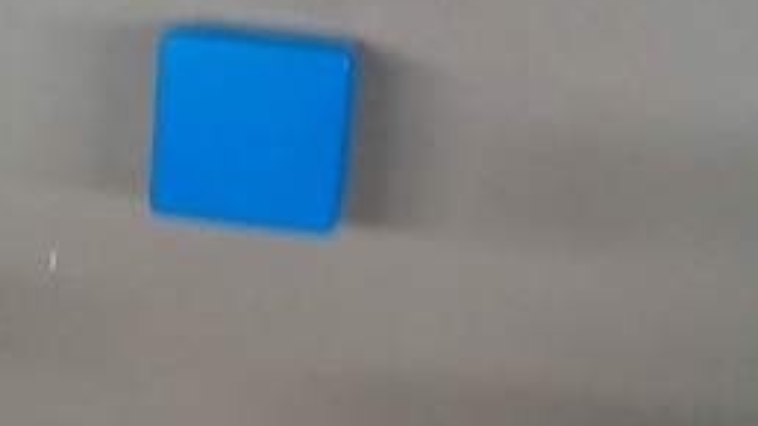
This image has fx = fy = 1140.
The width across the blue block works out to 5.0 centimeters.
